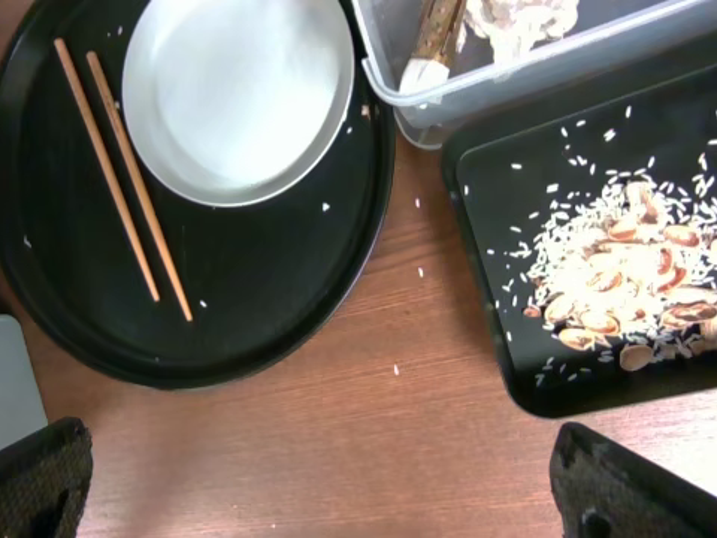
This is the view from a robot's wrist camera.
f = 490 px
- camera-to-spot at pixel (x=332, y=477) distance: 37.2 cm
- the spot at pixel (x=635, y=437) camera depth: 33.2 cm
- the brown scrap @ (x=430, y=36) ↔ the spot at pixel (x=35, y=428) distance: 45.3 cm
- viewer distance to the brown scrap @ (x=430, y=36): 31.4 cm
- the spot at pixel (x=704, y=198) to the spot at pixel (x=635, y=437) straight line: 15.9 cm
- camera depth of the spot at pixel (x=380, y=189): 34.4 cm
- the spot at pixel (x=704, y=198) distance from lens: 32.1 cm
